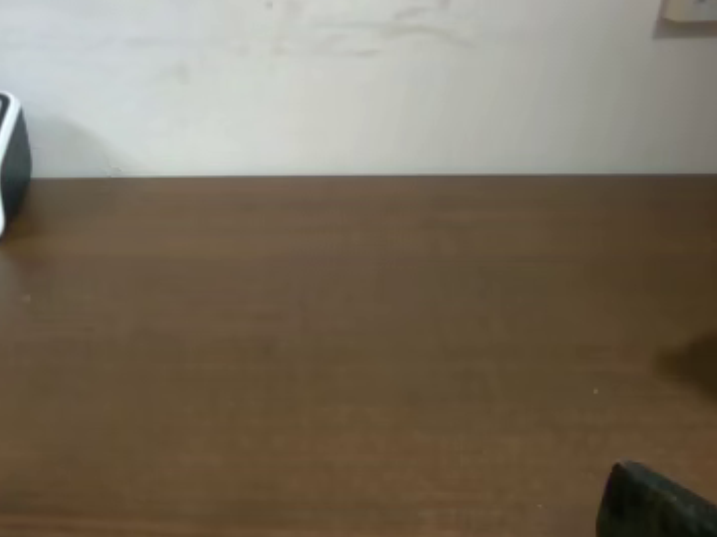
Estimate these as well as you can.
1. Is it pixel 324,128 or pixel 683,477 that's farther from the camera? Format: JSON
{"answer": "pixel 324,128"}
2. Pixel 376,136 is how far from the camera? [cm] Format: JSON
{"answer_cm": 61.6}
3. What distance separates pixel 261,184 from the camera? [cm] Format: JSON
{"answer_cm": 60.7}
4. Looking at this photo, what's the depth of pixel 651,77? [cm] Format: JSON
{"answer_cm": 61.4}
5. camera to pixel 489,235 distance pls
[cm] Format: JSON
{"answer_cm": 53.8}
6. What's the camera depth reading for pixel 73,273? [cm] Format: JSON
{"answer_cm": 45.7}
